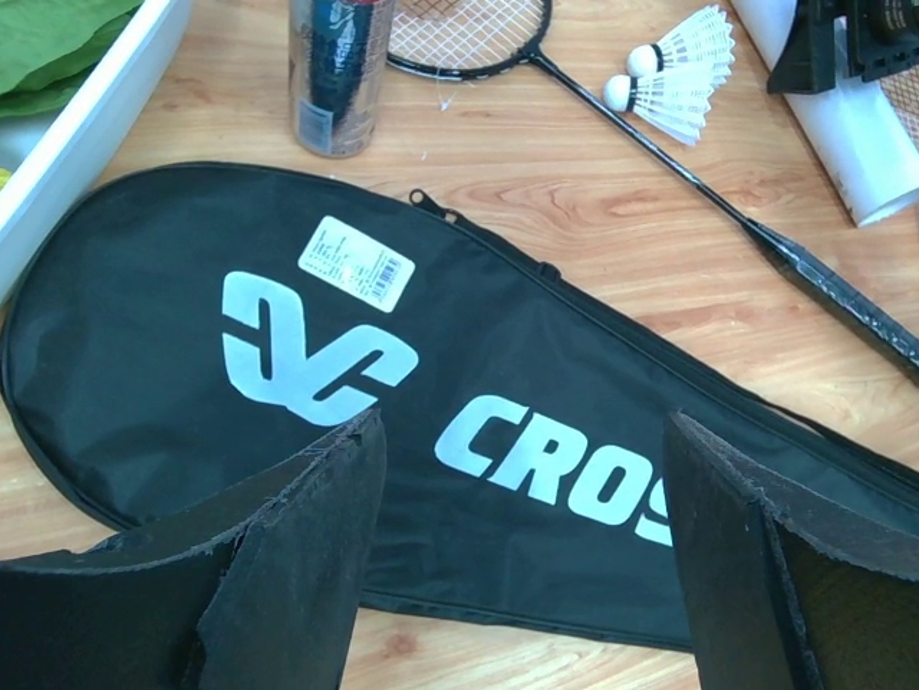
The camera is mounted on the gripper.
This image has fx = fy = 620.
Input: A hand reaching in from which edge of the photo is more likely to knock the white feather shuttlecock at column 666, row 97, right or left?
Output: right
Input: To grab the white feather shuttlecock, should the gripper head left or right in the camera's view?
Output: right
